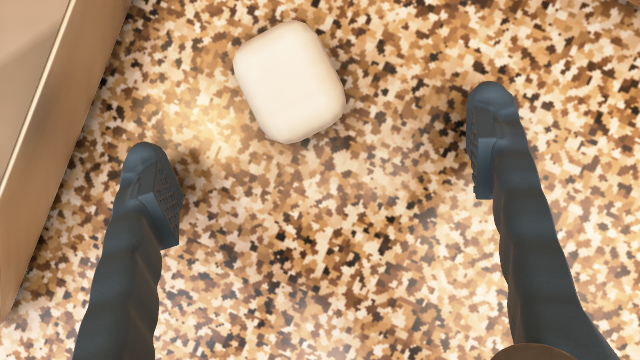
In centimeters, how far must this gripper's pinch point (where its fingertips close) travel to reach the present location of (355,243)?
4.9

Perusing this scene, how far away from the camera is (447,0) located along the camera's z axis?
17.9 centimetres

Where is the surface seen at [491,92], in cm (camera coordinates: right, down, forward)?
(6.3, -3.2, 15.1)

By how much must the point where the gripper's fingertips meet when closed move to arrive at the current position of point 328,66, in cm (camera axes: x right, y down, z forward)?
(0.5, -2.8, -2.0)

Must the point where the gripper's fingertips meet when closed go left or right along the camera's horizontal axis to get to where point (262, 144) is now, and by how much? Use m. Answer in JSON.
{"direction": "left", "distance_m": 0.025}

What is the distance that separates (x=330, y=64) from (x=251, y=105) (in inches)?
1.37

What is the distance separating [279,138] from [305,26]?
0.144 feet

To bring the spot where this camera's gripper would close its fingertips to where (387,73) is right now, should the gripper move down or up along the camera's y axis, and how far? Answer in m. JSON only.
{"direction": "up", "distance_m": 0.032}

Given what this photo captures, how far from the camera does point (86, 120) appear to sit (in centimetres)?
19.3

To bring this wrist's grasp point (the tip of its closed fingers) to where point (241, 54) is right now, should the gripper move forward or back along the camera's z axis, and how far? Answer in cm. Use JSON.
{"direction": "back", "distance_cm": 2.0}

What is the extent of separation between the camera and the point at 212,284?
19.3 centimetres

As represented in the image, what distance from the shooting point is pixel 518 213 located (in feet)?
0.336

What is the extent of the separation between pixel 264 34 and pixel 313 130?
0.041 metres

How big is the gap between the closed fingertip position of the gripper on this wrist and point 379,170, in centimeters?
3.2

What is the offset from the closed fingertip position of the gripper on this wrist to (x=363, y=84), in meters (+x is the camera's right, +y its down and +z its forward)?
(0.021, -0.028, 0.007)

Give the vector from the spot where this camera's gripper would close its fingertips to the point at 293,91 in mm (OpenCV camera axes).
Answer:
(-8, -18, -23)

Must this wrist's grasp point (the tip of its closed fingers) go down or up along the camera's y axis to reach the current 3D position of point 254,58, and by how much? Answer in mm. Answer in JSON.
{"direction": "up", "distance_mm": 30}

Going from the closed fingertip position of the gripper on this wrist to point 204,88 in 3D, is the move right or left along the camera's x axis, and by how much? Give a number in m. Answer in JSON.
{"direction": "left", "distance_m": 0.052}

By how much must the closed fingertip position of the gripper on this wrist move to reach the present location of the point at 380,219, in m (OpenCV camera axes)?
(0.029, 0.033, 0.010)

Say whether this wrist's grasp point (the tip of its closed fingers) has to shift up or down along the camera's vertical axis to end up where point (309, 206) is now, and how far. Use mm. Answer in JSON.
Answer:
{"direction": "down", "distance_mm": 27}
